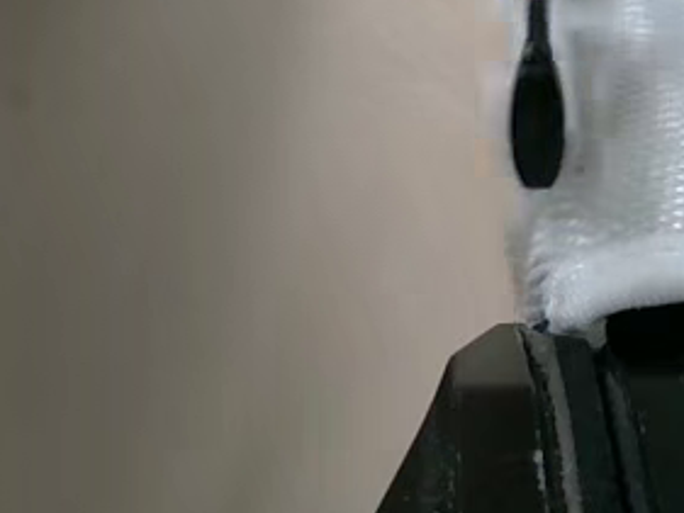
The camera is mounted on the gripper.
### Pick the farther one: the surface at (587, 164) or the surface at (534, 482). Format: JSON
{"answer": "surface at (587, 164)"}

### does the surface at (629, 463) exceed 29 millimeters in distance from the camera
Format: JSON
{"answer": true}

### How far is the surface at (544, 132) located from the surface at (648, 241) in millimetres? A rough figure will do. Format: JSON
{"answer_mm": 23}

### Looking at this photo, would you say the surface at (641, 397) is nearer to the camera than the surface at (544, 132)? Format: JSON
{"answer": true}

### Distance between the surface at (641, 397) and the surface at (573, 358) please
(Unit: millimetres) A rough figure will do. Format: JSON
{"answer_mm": 7}

### Say how far the surface at (587, 164) is from the surface at (534, 482). (Unit: millimetres) A rough figure will do. Format: JSON
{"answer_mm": 41}

### What depth would a depth sensor at the camera report for the surface at (648, 241) in millimetres? A rough figure will do. Format: JSON
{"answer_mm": 84}

